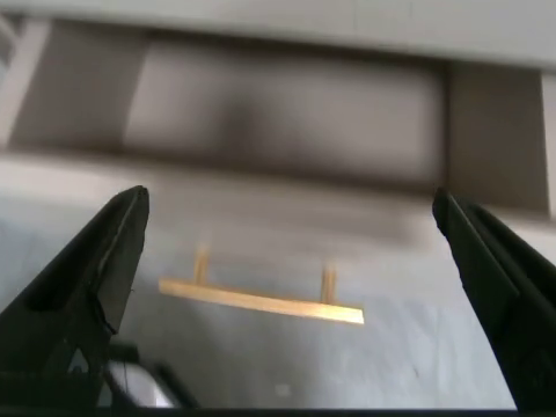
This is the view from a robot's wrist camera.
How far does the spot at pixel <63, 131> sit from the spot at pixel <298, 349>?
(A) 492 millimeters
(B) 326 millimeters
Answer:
(A)
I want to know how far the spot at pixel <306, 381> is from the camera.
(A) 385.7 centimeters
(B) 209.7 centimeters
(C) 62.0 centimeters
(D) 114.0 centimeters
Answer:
(C)
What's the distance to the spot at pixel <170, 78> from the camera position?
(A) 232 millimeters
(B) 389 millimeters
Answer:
(B)
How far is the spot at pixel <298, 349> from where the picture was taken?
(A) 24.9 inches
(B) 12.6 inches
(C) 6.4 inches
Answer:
(A)
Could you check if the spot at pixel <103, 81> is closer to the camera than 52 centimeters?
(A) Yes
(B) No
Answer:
(A)
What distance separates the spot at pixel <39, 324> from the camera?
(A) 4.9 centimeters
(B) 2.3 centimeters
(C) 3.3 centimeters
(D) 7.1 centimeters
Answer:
(D)
